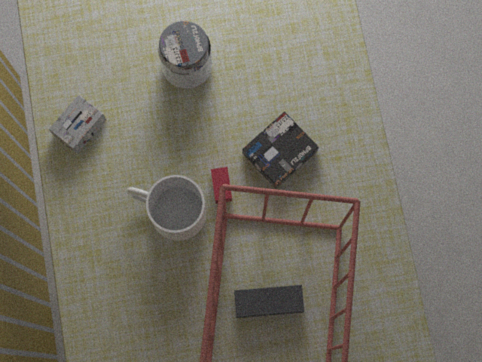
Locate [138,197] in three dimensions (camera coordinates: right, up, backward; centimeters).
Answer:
(-15.3, -2.4, -133.0)

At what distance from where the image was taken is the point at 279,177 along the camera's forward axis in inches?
52.62

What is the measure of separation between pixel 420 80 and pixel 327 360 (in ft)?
3.177

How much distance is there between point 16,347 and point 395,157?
0.942 metres

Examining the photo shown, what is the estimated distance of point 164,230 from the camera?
1.270 m

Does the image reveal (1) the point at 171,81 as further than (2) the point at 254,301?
Yes

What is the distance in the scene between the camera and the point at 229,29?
4.649 feet

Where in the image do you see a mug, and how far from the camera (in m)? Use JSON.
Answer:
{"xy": [174, 207], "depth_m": 1.351}

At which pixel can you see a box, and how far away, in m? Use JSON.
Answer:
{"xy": [280, 149], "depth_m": 1.346}

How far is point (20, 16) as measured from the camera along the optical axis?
1421mm

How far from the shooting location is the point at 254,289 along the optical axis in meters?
1.299

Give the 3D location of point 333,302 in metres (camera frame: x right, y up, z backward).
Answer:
(0.136, -0.178, -1.316)

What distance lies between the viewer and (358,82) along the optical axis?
1.398 metres

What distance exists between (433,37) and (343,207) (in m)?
0.886

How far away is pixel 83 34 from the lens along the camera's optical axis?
1.414 metres

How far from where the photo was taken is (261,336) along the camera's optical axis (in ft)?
4.310

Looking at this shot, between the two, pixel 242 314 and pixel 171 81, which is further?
pixel 171 81

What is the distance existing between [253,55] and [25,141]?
79.3 centimetres
